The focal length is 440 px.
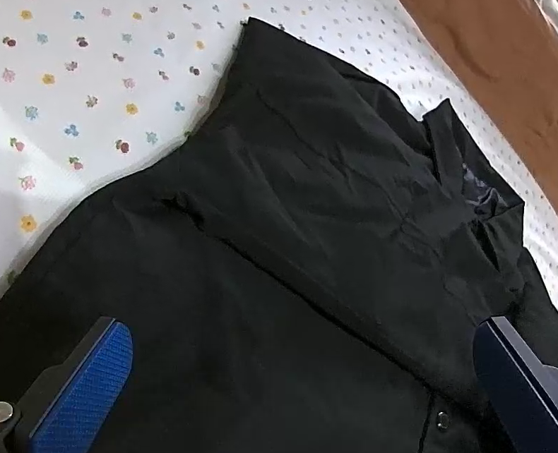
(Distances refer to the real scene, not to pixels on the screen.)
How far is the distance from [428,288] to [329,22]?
0.886 ft

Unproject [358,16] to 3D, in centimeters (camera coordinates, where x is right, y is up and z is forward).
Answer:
(8.6, 22.9, 43.0)

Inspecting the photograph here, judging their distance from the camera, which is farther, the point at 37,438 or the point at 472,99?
the point at 472,99

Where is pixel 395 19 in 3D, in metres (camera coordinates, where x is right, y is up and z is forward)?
(0.145, 0.258, 0.485)

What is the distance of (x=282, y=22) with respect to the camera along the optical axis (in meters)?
0.336

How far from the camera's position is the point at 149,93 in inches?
8.74

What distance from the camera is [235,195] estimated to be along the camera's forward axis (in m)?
0.205

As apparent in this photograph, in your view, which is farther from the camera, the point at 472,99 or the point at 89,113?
the point at 472,99

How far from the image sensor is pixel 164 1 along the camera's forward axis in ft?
0.834

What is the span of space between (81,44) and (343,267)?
0.614 feet

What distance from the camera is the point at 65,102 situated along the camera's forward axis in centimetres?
18.4

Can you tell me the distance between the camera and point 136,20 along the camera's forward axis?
0.233m

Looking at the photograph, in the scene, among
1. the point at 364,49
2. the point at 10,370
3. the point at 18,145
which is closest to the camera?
the point at 10,370

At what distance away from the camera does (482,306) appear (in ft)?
1.056

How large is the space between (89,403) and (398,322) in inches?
7.64

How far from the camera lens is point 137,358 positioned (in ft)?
0.518

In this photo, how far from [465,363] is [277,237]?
0.172 m

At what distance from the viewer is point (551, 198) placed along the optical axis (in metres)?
0.653

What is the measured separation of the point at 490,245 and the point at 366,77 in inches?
7.87

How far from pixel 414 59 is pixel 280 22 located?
0.704 feet

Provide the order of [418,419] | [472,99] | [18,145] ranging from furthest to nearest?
[472,99]
[418,419]
[18,145]

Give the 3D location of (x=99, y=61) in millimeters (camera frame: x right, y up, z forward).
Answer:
(-97, 86, 205)
